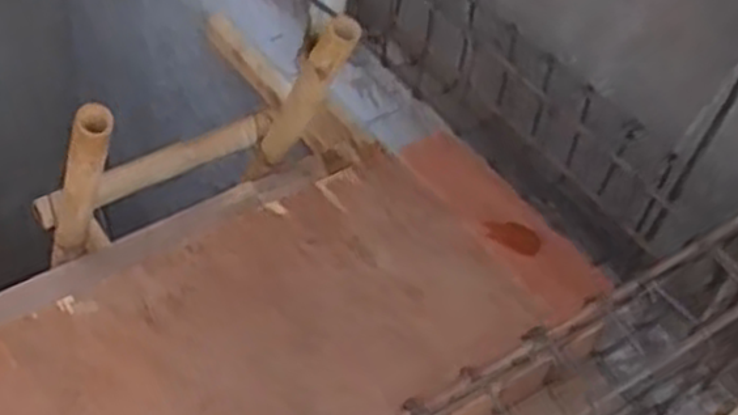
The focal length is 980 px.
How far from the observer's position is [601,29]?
177.8 centimetres

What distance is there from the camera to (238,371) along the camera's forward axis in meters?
1.568

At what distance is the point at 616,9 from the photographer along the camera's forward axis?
1.736 metres

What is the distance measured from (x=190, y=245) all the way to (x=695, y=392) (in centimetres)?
88.0

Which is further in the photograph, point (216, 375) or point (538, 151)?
point (538, 151)

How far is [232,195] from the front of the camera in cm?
208.2

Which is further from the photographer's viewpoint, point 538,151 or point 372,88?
point 372,88

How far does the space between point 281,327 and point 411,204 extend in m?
0.360

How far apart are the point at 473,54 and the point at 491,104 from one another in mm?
105

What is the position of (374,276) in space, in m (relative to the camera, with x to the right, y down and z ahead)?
(0.009, 0.117, 1.666)

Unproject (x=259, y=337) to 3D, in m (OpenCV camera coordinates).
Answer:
(-0.179, 0.212, 1.604)

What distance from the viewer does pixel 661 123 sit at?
174.6 cm

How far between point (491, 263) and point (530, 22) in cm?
47.1

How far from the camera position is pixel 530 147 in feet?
6.227

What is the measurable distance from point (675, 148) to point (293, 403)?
767mm

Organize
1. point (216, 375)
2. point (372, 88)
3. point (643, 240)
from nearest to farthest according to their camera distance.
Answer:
point (216, 375), point (643, 240), point (372, 88)

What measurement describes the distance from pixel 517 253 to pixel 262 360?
523 millimetres

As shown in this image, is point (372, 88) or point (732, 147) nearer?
point (732, 147)

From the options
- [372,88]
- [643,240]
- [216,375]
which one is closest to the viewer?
[216,375]

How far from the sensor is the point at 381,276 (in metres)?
1.681

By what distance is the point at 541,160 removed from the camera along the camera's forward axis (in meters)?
1.893

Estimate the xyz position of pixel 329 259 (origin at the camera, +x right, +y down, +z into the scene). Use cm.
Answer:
(-6.9, 8.9, 167.8)

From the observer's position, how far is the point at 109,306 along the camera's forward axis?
5.166 ft
